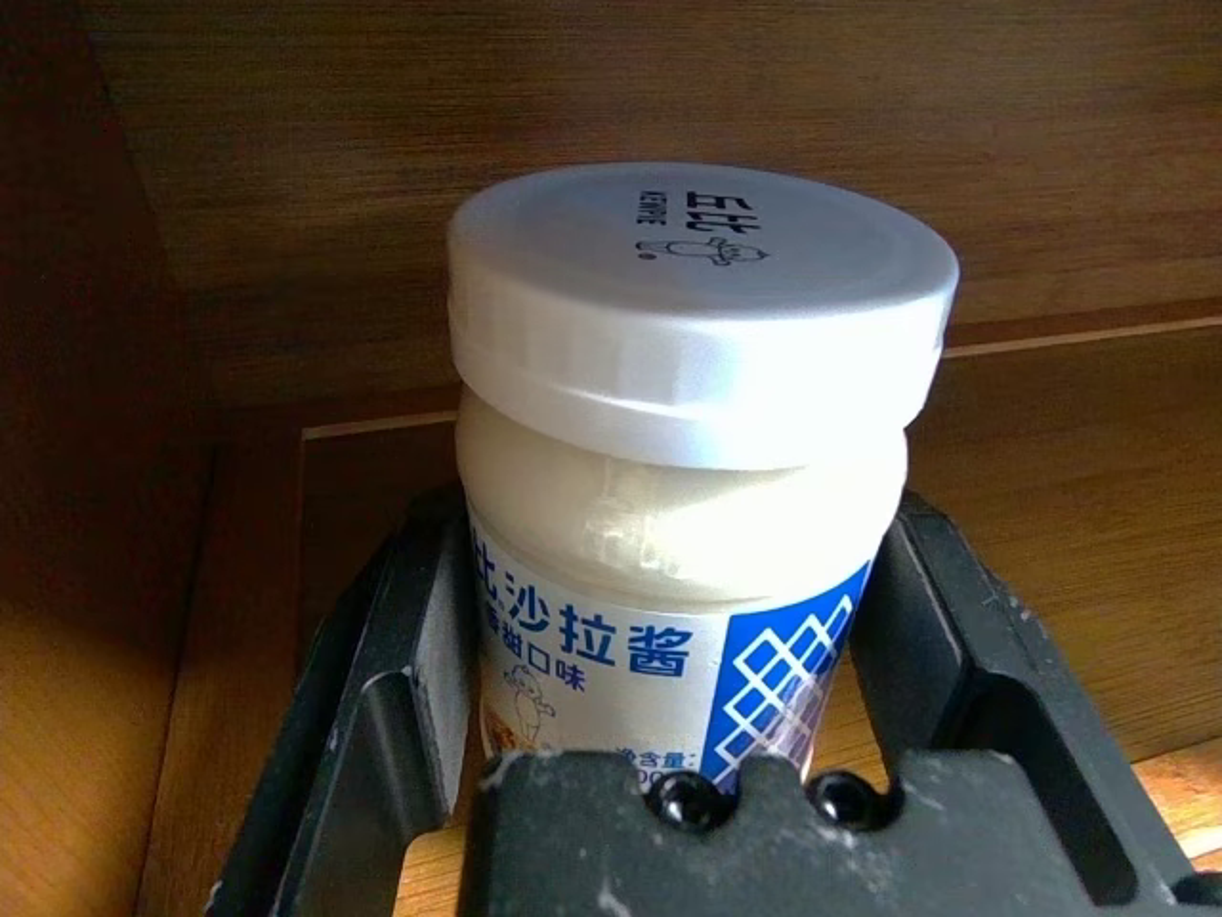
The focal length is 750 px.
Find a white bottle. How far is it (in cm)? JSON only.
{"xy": [697, 348], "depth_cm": 5.7}
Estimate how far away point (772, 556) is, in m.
0.07
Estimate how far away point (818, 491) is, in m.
0.07
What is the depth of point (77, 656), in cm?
10.9
